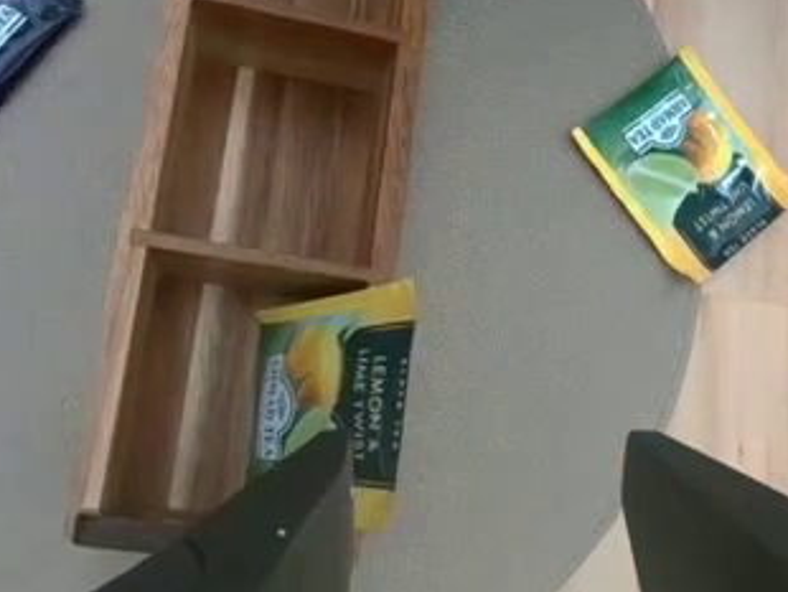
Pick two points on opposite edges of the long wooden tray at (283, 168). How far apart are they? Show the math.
Actual size ≈ 7.6 cm
Edge pixels: (136, 183), (399, 227)
Apparent size = sqrt((399 - 136)^2 + (227 - 183)^2) = 267 px
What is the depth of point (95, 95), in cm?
27.9
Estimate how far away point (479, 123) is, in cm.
31.1
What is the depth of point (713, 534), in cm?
8.2
